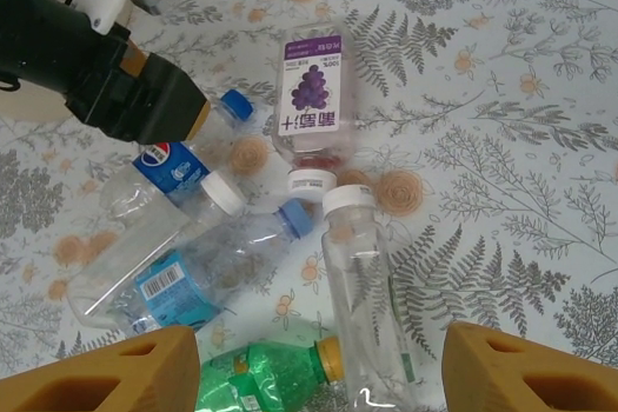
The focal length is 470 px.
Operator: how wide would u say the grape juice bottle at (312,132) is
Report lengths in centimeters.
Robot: 6.8 cm
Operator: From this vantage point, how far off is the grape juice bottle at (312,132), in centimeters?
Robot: 37.7 cm
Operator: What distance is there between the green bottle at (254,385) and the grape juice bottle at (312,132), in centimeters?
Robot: 19.2 cm
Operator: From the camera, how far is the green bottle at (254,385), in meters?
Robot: 0.312 m
